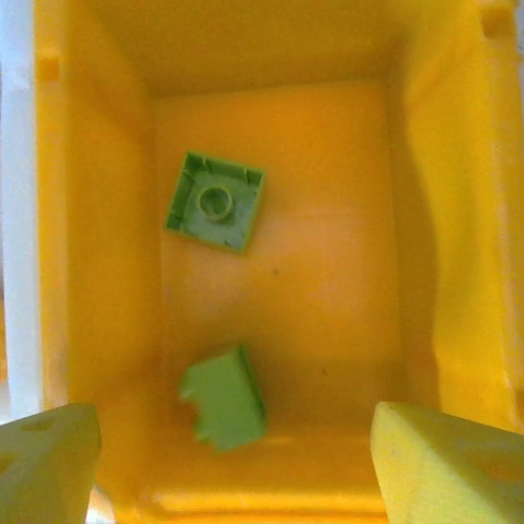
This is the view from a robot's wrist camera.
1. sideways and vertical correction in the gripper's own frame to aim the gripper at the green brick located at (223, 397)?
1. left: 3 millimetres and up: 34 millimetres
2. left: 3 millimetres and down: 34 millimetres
2
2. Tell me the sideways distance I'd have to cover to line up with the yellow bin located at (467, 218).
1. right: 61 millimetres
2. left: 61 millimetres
1
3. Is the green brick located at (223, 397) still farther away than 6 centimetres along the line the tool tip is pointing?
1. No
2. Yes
1
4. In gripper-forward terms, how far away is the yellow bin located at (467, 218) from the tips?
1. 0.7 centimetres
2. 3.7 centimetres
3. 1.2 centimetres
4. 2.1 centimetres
2
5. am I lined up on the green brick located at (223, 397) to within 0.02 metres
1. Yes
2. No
2
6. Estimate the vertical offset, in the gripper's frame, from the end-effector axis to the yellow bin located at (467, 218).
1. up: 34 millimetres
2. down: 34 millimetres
1
